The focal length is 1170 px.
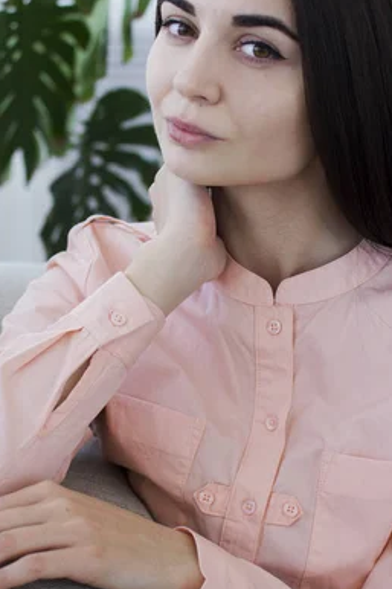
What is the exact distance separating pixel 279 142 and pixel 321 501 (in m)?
0.34

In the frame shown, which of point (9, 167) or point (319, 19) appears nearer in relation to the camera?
point (319, 19)

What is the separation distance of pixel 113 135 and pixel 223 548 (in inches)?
62.2

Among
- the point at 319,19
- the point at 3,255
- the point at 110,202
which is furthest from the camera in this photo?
the point at 3,255

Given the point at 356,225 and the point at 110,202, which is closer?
the point at 356,225

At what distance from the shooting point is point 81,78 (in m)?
2.40

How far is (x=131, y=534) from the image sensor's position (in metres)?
1.02

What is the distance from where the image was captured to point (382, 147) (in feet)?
3.53

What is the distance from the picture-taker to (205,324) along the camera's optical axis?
1209 mm

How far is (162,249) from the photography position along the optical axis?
112 cm

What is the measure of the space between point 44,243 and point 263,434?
1.56 meters

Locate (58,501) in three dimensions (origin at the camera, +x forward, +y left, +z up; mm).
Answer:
(1008, 117, -176)

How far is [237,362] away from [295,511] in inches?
6.3

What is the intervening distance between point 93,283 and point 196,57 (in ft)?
0.94

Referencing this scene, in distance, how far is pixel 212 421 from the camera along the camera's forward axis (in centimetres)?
116

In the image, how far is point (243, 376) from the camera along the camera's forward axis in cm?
117

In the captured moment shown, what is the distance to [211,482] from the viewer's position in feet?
3.78

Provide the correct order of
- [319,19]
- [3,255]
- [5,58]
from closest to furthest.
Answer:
[319,19]
[5,58]
[3,255]

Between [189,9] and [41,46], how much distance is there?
4.21 ft

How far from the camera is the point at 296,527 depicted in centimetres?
112

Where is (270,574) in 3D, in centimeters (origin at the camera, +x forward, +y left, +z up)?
(106, -7, -25)

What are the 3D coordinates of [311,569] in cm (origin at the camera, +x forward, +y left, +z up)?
(111, -11, -26)
